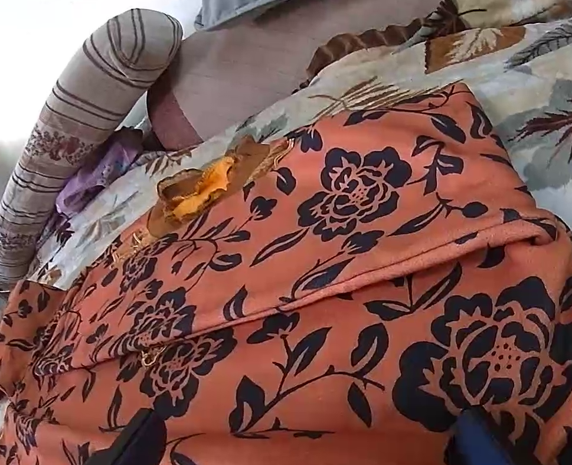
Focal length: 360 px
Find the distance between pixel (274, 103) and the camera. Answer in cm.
54.5 centimeters

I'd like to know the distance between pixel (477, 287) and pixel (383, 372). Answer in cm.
5.0 centimeters

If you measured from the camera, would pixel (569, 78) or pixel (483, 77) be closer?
pixel (569, 78)

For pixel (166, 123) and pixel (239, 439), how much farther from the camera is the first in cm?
50.7 centimeters

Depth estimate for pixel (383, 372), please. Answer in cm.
12.2 centimeters

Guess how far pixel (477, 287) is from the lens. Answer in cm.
12.7 centimeters

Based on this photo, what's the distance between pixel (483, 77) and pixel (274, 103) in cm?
33.3 centimeters

